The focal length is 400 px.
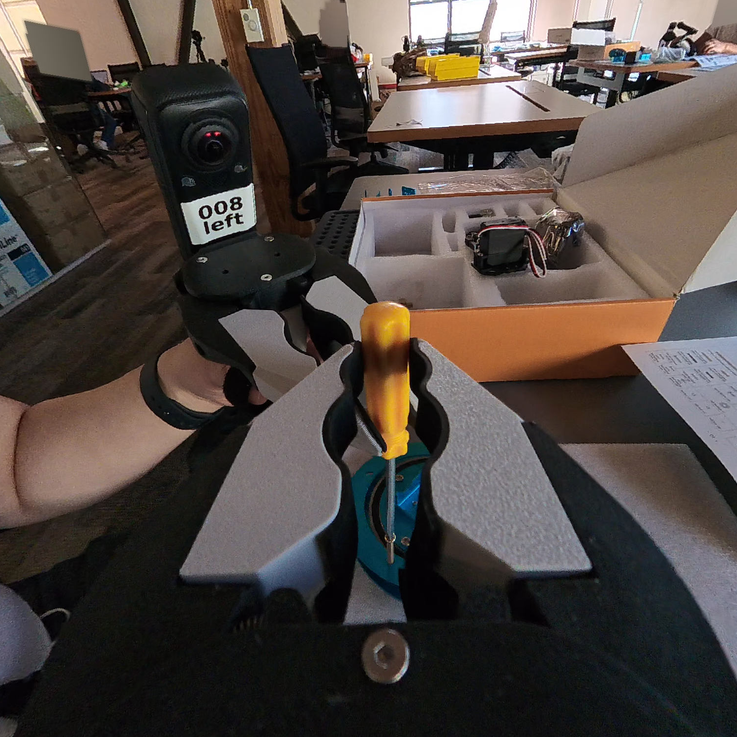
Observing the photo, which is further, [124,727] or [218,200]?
[218,200]

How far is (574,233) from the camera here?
434mm

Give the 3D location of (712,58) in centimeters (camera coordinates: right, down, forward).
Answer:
(210.0, -187.5, 232.0)

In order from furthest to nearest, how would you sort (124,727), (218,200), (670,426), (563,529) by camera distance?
(670,426)
(218,200)
(563,529)
(124,727)

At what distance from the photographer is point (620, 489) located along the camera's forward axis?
0.272 m

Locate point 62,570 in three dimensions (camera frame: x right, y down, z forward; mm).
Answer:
(-294, 198, 401)

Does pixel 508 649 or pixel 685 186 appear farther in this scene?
pixel 685 186

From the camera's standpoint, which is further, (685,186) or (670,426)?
(685,186)

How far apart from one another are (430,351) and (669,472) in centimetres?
27.0

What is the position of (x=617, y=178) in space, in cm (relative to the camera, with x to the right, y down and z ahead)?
(34.2, -25.7, 52.5)

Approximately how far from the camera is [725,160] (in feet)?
1.510

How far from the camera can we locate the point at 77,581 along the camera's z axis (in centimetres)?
38.5

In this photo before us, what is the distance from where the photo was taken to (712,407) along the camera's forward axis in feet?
0.926

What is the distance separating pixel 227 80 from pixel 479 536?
202 mm

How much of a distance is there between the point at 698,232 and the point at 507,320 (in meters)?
0.228

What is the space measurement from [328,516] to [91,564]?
446 millimetres

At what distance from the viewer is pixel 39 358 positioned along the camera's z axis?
191.8cm

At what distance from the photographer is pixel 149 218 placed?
356.6cm

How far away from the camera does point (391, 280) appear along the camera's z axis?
0.475 meters

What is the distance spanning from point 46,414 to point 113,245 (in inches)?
130.09

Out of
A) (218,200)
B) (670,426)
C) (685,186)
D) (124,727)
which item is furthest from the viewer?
(685,186)

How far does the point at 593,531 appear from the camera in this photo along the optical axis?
6.6cm

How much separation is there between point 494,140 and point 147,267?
2.306 metres
